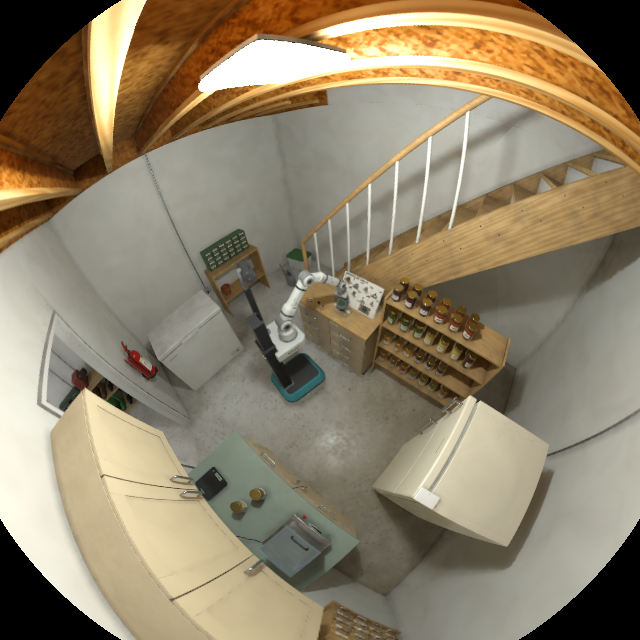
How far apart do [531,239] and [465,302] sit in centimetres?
168.1

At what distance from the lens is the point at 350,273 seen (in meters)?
2.050

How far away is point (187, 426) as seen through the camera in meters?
2.256

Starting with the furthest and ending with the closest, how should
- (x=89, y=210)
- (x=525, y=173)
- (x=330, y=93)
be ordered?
(x=330, y=93) → (x=89, y=210) → (x=525, y=173)

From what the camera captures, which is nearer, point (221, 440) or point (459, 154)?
point (459, 154)

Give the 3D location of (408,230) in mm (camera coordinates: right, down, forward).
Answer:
(1021, -1033, 2347)

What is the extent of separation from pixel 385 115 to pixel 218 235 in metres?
2.571

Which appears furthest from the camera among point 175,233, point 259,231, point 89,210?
point 259,231

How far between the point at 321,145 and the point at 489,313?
295.0 cm

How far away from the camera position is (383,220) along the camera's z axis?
8.322 ft

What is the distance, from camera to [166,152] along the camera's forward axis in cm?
163.8

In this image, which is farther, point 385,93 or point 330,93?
point 330,93

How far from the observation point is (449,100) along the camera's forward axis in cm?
106.0

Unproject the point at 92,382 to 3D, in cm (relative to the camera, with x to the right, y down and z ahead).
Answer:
(-293.9, 80.7, 179.4)

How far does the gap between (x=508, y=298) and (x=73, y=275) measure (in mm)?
4639

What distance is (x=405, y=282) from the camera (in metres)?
1.577

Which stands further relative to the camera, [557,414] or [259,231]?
[259,231]

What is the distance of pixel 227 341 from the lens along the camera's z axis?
2618 mm

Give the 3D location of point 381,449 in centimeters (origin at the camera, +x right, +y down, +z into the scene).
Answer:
(62.2, 131.0, 198.4)

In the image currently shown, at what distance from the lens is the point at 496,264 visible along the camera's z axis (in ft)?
3.702

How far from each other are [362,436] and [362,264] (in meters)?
1.887

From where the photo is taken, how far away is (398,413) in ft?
7.247

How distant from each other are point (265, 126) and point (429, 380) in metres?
3.852
